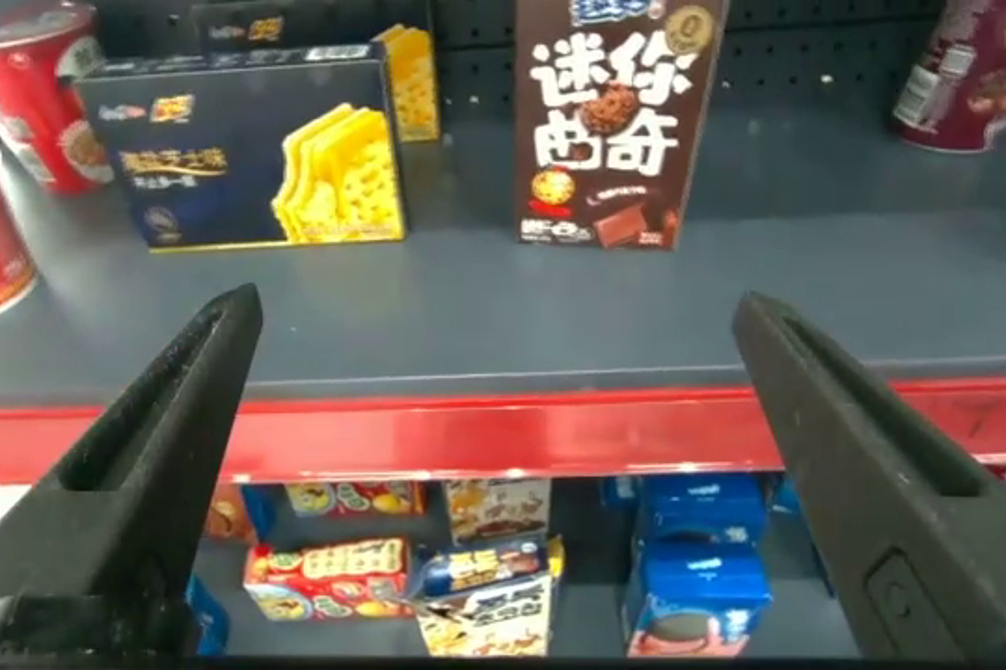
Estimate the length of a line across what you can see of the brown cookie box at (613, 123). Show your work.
True size ≈ 8.7 cm
Opposite edges: (517, 122), (700, 124)
Size in the image = √((700 − 517)² + (124 − 122)²) = 183 px
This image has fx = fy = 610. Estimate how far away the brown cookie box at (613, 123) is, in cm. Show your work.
Depth = focal length × true size ÷ size in the image = 610 × 8.7 ÷ 183 = 29.0 cm
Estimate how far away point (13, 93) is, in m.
0.38
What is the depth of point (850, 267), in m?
0.32
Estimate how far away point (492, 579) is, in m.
0.43
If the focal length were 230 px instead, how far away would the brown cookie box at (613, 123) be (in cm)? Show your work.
Depth = focal length × true size ÷ size in the image = 230 × 8.7 ÷ 183 = 10.9 cm
